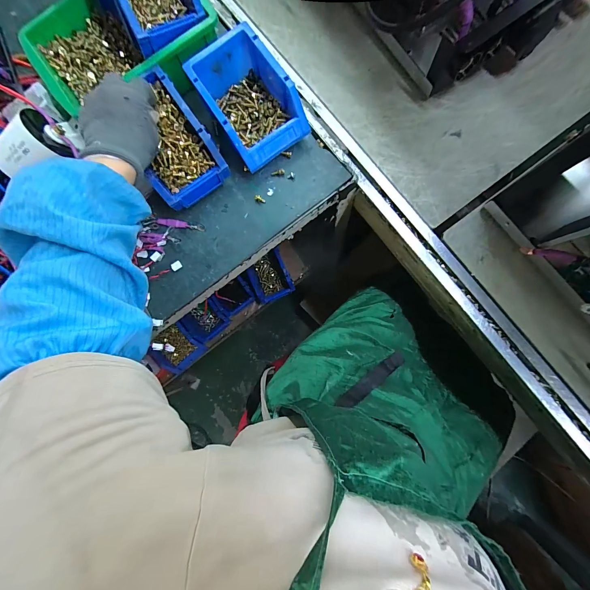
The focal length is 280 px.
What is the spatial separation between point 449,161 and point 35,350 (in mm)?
534

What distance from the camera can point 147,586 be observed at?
12.4 cm

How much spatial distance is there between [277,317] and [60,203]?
0.906 meters

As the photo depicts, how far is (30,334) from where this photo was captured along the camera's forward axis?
215mm

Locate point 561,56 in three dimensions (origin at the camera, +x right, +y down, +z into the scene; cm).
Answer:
(39.2, -35.1, 41.5)

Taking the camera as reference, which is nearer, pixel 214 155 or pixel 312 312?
pixel 214 155

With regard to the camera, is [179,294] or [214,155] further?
[179,294]

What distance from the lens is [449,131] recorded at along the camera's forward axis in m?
0.429

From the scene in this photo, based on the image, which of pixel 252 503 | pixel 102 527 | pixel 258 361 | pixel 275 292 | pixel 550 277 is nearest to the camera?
pixel 102 527

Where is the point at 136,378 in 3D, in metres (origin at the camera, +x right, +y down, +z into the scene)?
(-0.127, 0.067, 0.227)

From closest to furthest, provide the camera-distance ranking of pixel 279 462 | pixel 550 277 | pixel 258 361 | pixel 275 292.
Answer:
pixel 279 462 → pixel 550 277 → pixel 275 292 → pixel 258 361

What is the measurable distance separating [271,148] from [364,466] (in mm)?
401

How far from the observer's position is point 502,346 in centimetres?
39.9

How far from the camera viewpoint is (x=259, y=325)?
3.729ft

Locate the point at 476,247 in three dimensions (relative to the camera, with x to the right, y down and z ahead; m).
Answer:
(0.265, -0.070, 0.413)

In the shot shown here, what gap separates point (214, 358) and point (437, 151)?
1041 millimetres

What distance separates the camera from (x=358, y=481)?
204mm

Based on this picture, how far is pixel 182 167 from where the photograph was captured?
0.398 metres

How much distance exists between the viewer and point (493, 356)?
41.6cm

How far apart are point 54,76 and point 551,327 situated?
2.605 ft

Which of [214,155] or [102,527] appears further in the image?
[214,155]

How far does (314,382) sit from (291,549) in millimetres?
273

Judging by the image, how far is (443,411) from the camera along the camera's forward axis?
53.2cm
